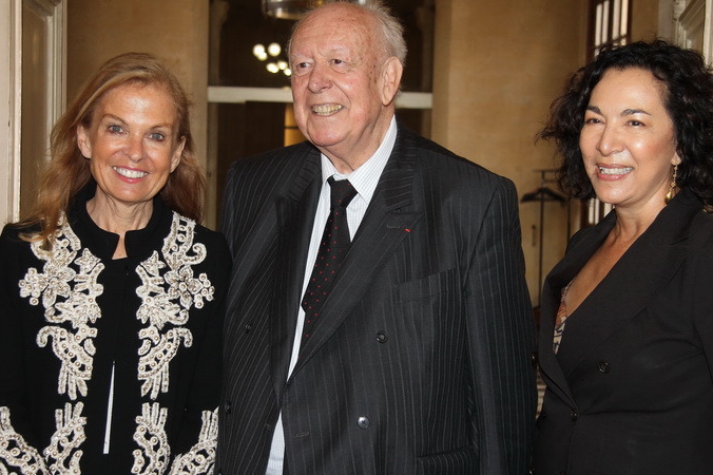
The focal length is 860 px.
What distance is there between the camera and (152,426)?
232 centimetres

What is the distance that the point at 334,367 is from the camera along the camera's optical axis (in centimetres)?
229

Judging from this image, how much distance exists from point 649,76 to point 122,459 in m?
1.74

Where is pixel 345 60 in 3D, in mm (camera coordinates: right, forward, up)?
(-33, 2519, 520)

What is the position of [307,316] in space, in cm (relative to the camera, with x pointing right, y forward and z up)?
(-13, 235, -22)

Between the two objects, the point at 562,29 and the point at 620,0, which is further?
the point at 562,29

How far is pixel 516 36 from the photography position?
439 inches

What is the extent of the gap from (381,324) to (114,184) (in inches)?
33.2

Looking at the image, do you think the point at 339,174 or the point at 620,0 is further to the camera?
the point at 620,0

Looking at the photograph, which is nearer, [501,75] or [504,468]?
[504,468]

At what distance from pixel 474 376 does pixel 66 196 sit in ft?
4.19

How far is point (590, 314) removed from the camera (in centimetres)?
228

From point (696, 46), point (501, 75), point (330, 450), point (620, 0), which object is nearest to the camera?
point (330, 450)

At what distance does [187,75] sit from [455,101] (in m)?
3.44

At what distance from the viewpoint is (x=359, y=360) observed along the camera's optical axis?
7.52 ft

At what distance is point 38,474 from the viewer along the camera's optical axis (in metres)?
2.22

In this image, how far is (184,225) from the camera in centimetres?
259

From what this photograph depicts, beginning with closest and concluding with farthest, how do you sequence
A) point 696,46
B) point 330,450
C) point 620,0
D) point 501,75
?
point 330,450 < point 696,46 < point 620,0 < point 501,75

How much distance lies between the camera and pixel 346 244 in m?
2.42

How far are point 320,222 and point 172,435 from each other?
738 mm

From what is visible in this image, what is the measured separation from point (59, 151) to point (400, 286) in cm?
110

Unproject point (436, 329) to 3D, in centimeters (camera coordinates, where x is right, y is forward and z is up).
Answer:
(22, 231, -25)

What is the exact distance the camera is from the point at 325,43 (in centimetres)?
252
